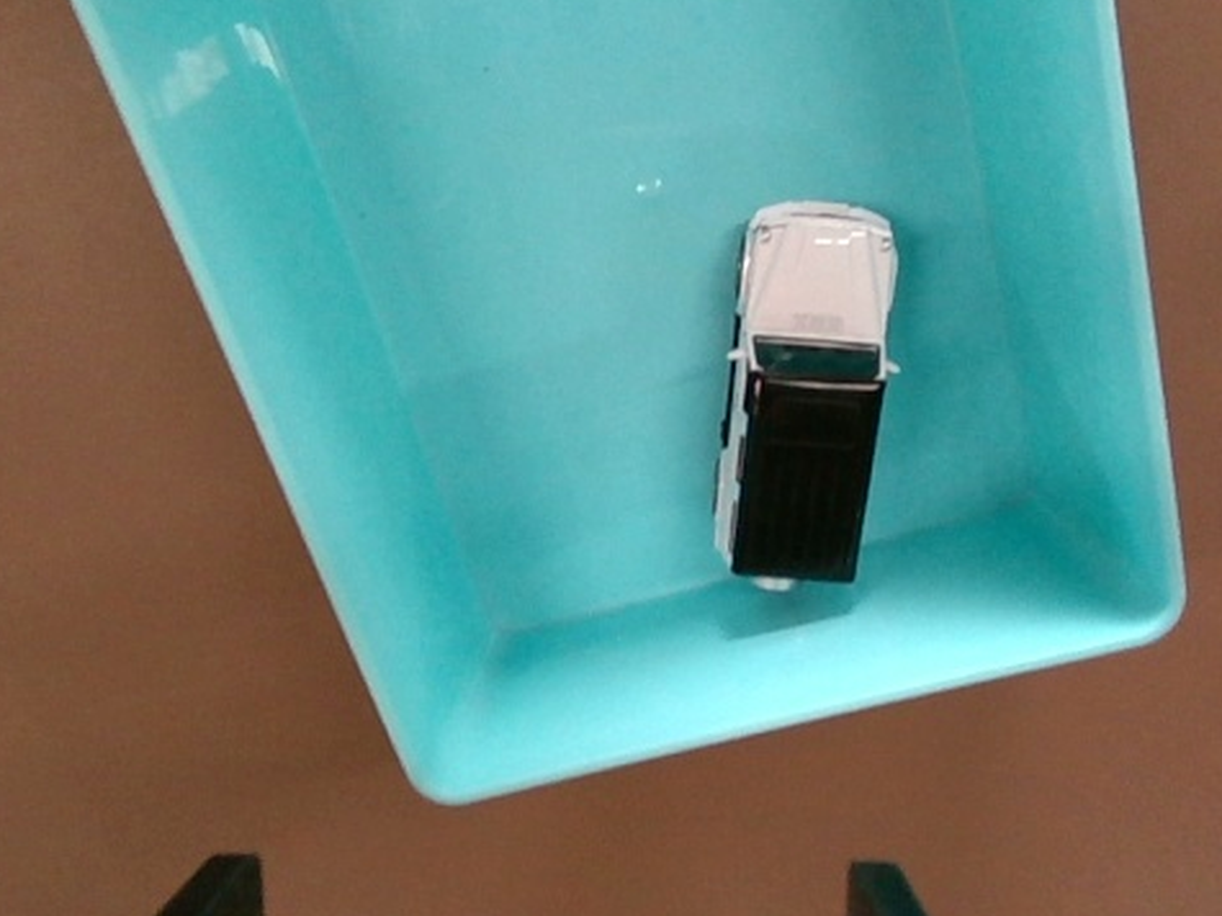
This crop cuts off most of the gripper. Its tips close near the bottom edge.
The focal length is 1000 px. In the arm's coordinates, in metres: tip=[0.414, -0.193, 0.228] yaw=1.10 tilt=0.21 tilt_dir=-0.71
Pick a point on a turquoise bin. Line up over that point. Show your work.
Turquoise bin: at (461, 145)
Going straight down, the gripper lands at: (627, 483)
Gap right in the image ≈ -0.056 m
Gap up in the image ≈ 0.123 m
Image right, in the arm's axes = (cos(yaw), sin(yaw)) = (cos(1.10), sin(1.10)) = (0.454, 0.891)
Image up, in the arm's axes = (-sin(yaw), cos(yaw)) = (-0.891, 0.454)
Move = gap right × image right + gap up × image up = -0.056 × (0.454, 0.891) + 0.123 × (-0.891, 0.454) = (-0.135, 0.006) m
Target = tip + move = (0.414, -0.193) + (-0.135, 0.006) = (0.279, -0.187) m
Distance to move = √((-0.135)² + 0.006²) = 0.135 m
Lined up already (within 0.02 m)? 0.135 ≥ 0.02, so no
